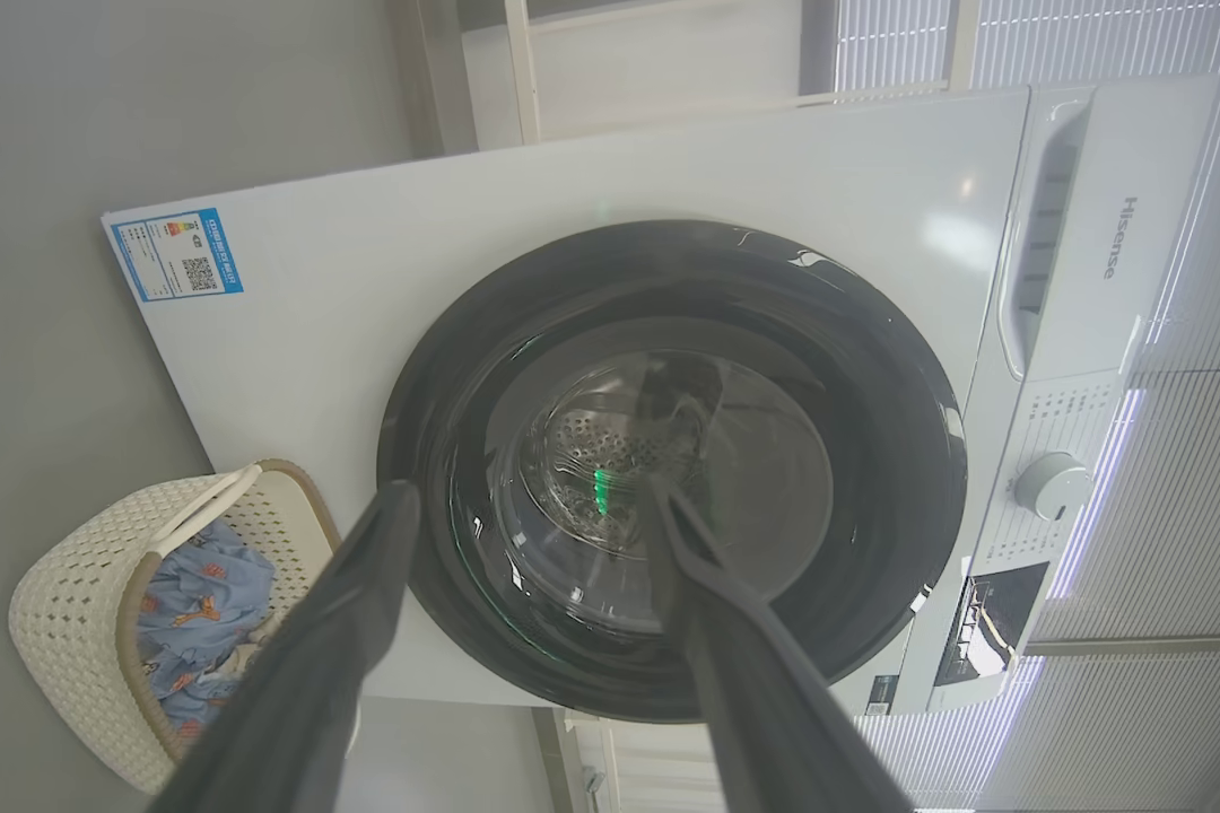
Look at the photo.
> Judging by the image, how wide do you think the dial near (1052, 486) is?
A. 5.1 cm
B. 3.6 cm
A
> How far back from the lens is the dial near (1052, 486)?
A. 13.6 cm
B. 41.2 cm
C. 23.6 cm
B
